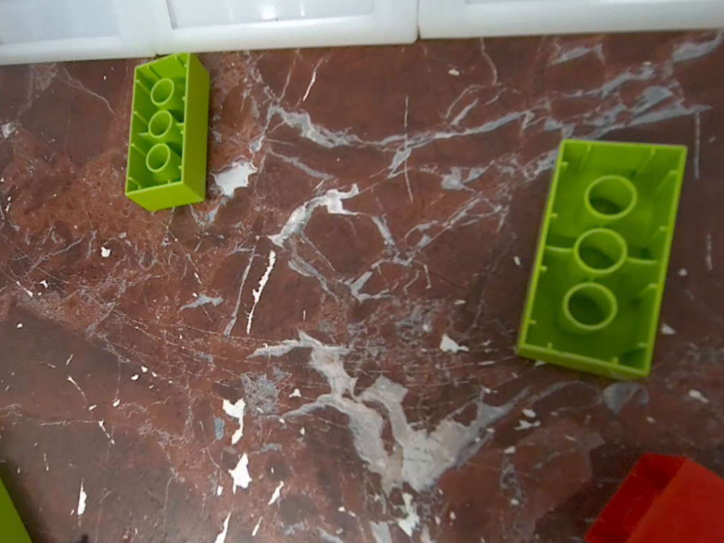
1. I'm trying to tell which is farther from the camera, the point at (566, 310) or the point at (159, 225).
The point at (159, 225)
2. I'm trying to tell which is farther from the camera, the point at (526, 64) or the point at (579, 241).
The point at (526, 64)
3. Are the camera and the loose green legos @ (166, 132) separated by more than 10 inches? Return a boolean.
False
